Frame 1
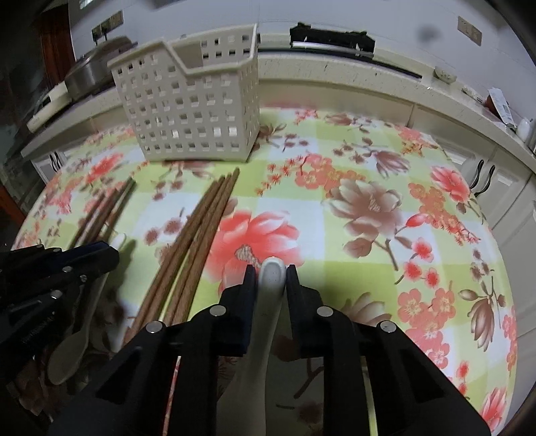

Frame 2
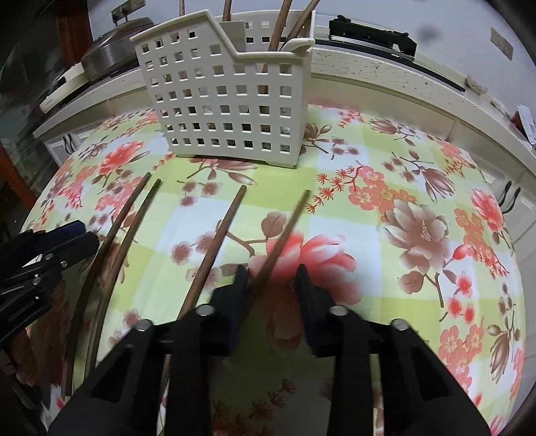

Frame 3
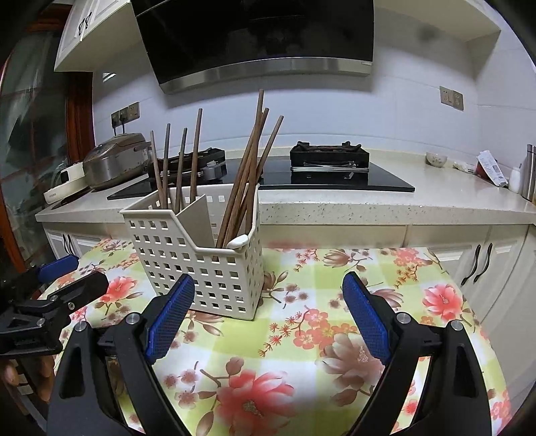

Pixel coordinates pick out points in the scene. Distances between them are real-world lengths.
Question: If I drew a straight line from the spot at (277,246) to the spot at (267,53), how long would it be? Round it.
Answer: 0.71 m.

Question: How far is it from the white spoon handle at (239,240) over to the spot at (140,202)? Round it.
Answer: 0.15 m.

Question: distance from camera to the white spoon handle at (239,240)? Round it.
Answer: 0.18 m.

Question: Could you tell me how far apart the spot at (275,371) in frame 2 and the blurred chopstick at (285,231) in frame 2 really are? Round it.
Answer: 0.10 m.

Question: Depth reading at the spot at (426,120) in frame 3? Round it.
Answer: 0.68 m.

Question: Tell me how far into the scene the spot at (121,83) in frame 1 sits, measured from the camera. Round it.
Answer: 0.14 m.

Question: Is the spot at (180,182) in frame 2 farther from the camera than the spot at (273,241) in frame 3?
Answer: No.

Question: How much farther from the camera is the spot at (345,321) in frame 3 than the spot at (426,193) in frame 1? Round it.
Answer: 0.03 m.

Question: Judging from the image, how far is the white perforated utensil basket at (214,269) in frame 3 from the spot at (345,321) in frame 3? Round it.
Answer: 0.17 m.

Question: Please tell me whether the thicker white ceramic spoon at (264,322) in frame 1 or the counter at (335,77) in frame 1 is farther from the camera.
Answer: The counter.

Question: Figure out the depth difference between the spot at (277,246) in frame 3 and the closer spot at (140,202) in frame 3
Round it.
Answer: 0.16 m.

